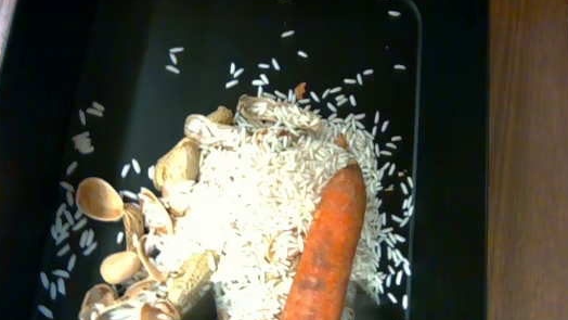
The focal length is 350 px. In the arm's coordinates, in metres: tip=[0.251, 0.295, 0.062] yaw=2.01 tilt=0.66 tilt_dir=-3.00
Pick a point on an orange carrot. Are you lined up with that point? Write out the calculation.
Orange carrot: at (322, 265)
Spot straight below the gripper: (257, 276)
Gap right in the picture ≈ 0.025 m
Gap up in the picture ≈ 0.006 m
Picture right, in the arm's axes = (cos(yaw), sin(yaw)) = (cos(2.01), sin(2.01)) = (-0.425, 0.905)
Picture up, in the arm's axes = (-sin(yaw), cos(yaw)) = (-0.905, -0.425)
Move = gap right * picture right + gap up * picture up = 0.025 * (-0.425, 0.905) + 0.006 * (-0.905, -0.425) = (-0.016, 0.020) m
Target = tip + move = (0.251, 0.295) + (-0.016, 0.020) = (0.235, 0.315) m
Distance to move = sqrt((-0.016)^2 + 0.020^2) = 0.026 m
Lined up (within 0.02 m)? 0.026 >= 0.02, so no
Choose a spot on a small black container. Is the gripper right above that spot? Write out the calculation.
Small black container: at (450, 141)
Spot straight below the gripper: (257, 276)
Gap right in the picture ≈ 0.094 m
Gap up in the picture ≈ 0.064 m
Picture right, in the arm's axes = (cos(yaw), sin(yaw)) = (cos(2.01), sin(2.01)) = (-0.425, 0.905)
Picture up, in the arm's axes = (-sin(yaw), cos(yaw)) = (-0.905, -0.425)
Move = gap right * picture right + gap up * picture up = 0.094 * (-0.425, 0.905) + 0.064 * (-0.905, -0.425) = (-0.098, 0.058) m
Target = tip + move = (0.251, 0.295) + (-0.098, 0.058) = (0.153, 0.353) m
Distance to move = sqrt((-0.098)^2 + 0.058^2) = 0.114 m
Lined up (within 0.02 m)? 0.114 >= 0.02, so no
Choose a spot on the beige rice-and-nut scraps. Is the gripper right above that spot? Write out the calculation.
Beige rice-and-nut scraps: at (234, 207)
Spot straight below the gripper: (257, 276)
Gap right in the picture ≈ -0.011 m
Gap up in the picture ≈ 0.029 m
Picture right, in the arm's axes = (cos(yaw), sin(yaw)) = (cos(2.01), sin(2.01)) = (-0.425, 0.905)
Picture up, in the arm's axes = (-sin(yaw), cos(yaw)) = (-0.905, -0.425)
Move = gap right * picture right + gap up * picture up = -0.011 * (-0.425, 0.905) + 0.029 * (-0.905, -0.425) = (-0.022, -0.022) m
Target = tip + move = (0.251, 0.295) + (-0.022, -0.022) = (0.229, 0.273) m
Distance to move = sqrt((-0.022)^2 + (-0.022)^2) = 0.031 m
Lined up (within 0.02 m)? 0.031 >= 0.02, so no
